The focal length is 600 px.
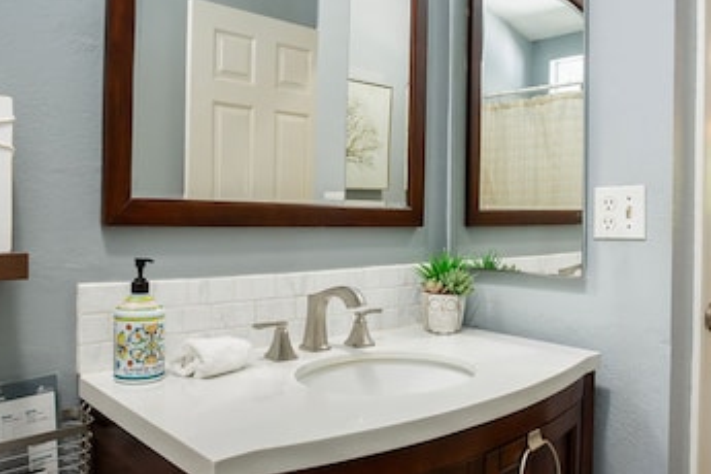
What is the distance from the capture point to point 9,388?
3.49ft

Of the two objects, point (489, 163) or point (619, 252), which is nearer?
point (619, 252)

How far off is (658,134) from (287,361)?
3.10ft

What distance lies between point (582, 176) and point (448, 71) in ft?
1.81

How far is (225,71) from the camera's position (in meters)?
1.32

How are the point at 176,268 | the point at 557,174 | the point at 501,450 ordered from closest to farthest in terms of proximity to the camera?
1. the point at 501,450
2. the point at 176,268
3. the point at 557,174

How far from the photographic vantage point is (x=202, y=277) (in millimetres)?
1299

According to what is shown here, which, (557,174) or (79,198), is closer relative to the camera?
(79,198)

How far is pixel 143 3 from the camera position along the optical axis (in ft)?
3.93

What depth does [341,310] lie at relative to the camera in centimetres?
150

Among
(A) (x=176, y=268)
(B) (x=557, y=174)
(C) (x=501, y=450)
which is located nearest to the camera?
(C) (x=501, y=450)

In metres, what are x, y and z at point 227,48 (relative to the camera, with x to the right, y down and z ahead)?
(-0.28, -0.42, 1.32)

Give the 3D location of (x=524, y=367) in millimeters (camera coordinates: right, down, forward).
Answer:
(344, 264, 1210)

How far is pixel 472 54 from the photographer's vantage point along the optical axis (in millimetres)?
1728

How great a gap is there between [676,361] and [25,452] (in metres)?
1.32

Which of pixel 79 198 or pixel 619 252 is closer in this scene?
pixel 79 198

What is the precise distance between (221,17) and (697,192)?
44.5 inches

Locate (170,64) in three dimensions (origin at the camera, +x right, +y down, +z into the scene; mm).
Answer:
(-385, -359, 1239)

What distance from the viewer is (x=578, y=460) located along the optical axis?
1278 mm

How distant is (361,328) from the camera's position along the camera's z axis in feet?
4.58

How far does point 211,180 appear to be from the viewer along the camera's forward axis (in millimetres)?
1300

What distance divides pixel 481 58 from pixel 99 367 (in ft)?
4.19

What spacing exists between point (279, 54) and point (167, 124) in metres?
0.33
